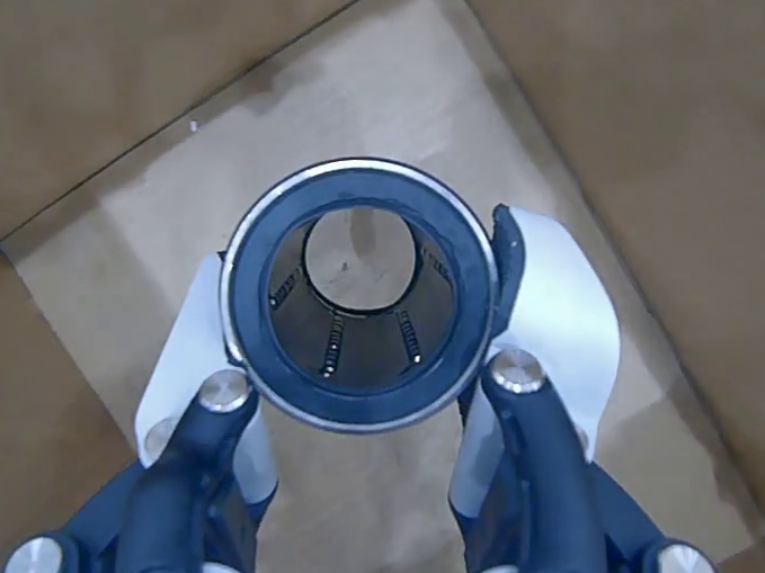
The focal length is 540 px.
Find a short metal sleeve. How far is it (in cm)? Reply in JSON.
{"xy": [356, 357], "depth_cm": 11.0}
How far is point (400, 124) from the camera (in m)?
0.214
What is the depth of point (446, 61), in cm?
21.1
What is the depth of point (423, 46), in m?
0.211
